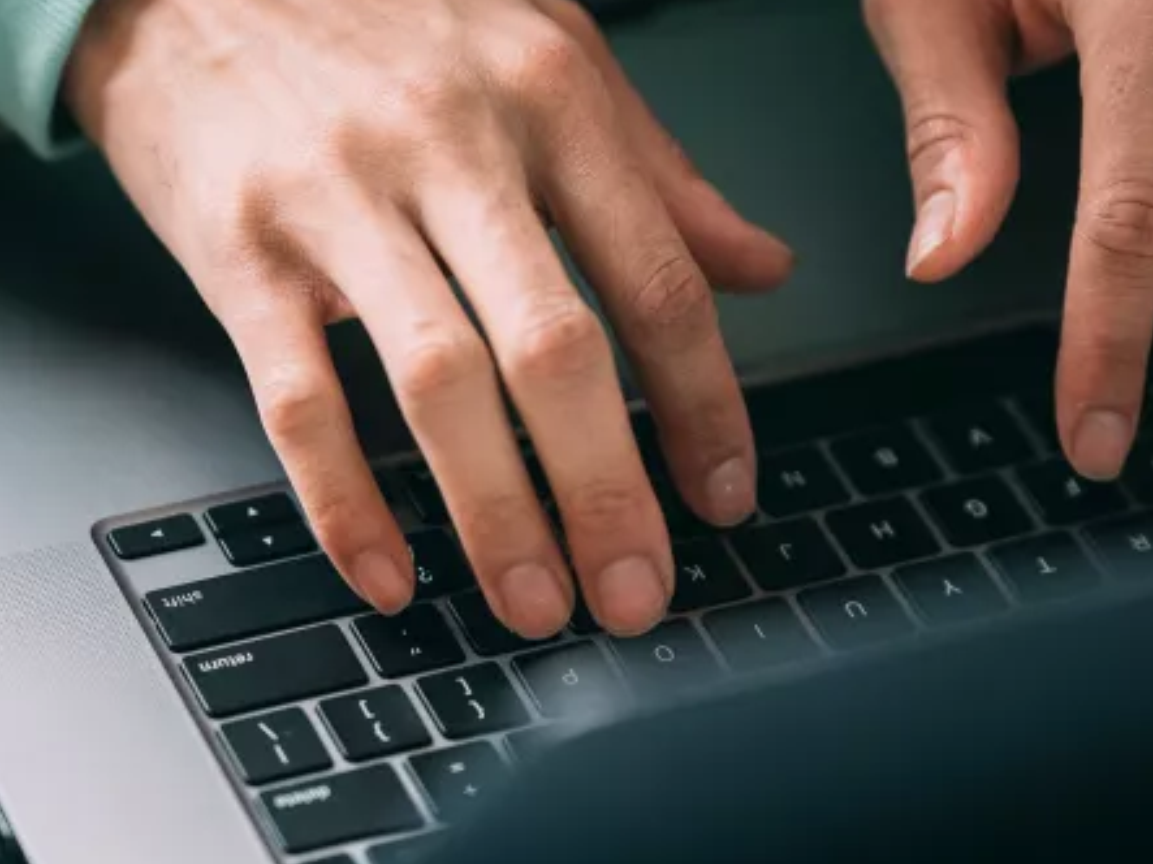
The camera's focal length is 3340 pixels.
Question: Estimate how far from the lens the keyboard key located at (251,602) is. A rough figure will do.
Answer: Around 0.67 meters

